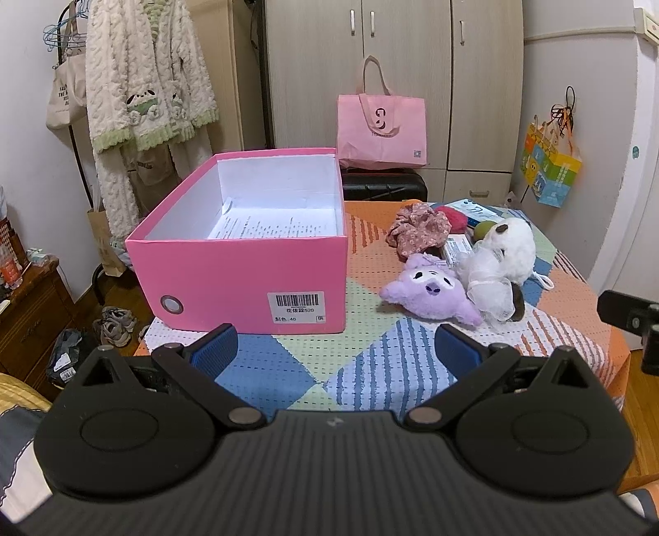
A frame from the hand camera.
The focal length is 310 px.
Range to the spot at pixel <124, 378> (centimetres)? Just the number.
6.7

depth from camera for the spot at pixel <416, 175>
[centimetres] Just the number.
105.4

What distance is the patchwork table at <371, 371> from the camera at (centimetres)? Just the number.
25.3

